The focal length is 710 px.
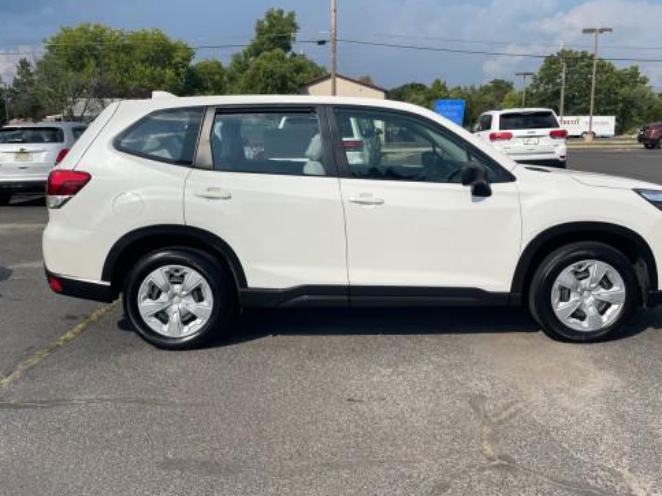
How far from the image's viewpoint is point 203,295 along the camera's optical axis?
16.1 ft

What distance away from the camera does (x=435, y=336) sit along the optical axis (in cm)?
522

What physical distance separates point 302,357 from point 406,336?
854 mm

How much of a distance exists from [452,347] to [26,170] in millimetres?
10372

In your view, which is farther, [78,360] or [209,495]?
[78,360]

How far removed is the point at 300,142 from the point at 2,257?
539 cm

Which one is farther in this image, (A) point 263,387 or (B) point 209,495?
(A) point 263,387

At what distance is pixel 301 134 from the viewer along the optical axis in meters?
4.87

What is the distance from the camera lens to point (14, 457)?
3466 millimetres

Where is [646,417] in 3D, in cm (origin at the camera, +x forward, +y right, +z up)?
(380, 169, -91)

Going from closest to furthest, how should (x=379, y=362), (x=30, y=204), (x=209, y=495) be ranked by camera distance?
(x=209, y=495), (x=379, y=362), (x=30, y=204)

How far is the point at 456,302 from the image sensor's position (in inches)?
190

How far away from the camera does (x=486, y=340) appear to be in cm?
510

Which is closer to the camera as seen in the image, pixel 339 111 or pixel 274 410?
pixel 274 410

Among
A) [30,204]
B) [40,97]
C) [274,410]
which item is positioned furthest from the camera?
[40,97]

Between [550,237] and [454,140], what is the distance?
921 mm

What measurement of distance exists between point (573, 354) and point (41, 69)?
179ft

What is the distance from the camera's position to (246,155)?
485cm

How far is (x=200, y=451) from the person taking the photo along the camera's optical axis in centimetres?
349

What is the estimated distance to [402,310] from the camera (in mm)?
5907

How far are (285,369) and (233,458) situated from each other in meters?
1.22

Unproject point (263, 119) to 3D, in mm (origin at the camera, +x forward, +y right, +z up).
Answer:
(4908, -466, 887)

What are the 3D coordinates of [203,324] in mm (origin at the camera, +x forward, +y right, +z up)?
(4923, -883, -529)
